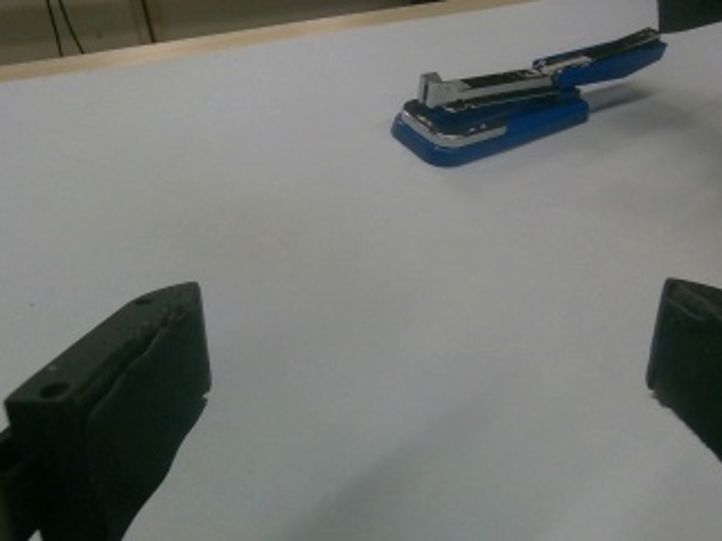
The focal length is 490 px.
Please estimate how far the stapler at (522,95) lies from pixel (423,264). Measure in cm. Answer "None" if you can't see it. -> 14.9 centimeters
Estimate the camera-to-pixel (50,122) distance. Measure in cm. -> 29.9 centimeters
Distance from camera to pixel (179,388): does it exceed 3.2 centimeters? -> yes
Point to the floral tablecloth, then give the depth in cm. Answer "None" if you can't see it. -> None
